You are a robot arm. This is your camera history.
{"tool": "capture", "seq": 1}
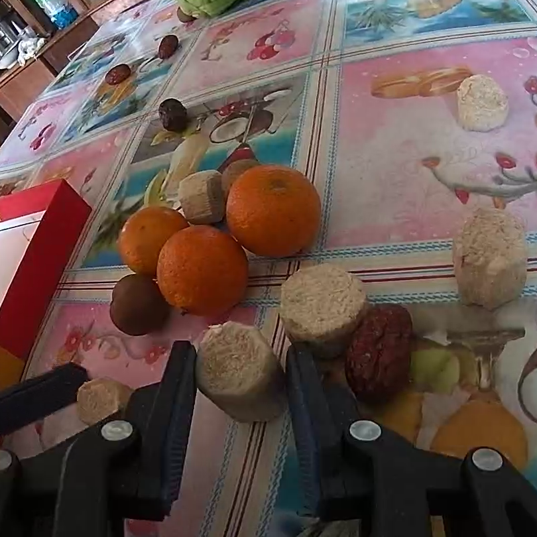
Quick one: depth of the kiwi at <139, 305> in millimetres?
157 mm
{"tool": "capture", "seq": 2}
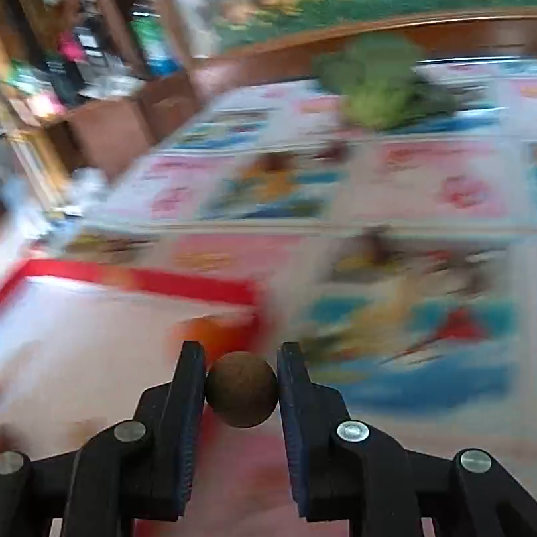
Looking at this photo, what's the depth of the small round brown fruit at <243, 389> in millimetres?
110 mm
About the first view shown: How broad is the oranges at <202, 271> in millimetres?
33 mm
